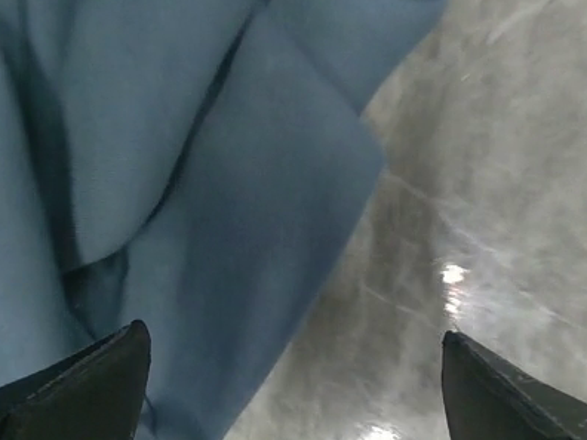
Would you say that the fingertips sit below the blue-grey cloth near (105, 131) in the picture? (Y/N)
Y.
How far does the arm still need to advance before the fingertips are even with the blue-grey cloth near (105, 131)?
About 5 cm, forward only.
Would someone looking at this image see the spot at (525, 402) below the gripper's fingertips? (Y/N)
Y.
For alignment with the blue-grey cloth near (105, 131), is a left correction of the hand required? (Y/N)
Y
